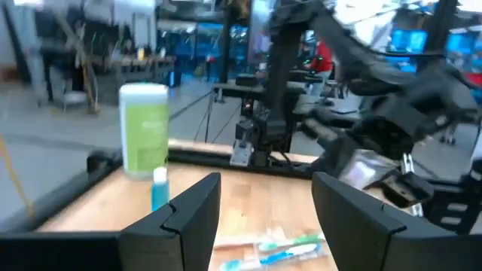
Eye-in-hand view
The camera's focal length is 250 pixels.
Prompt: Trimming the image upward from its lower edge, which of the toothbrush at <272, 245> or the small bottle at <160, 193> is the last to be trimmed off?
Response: the small bottle

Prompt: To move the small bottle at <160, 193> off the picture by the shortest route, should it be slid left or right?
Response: left

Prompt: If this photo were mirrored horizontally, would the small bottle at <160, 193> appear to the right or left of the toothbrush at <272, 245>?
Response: right

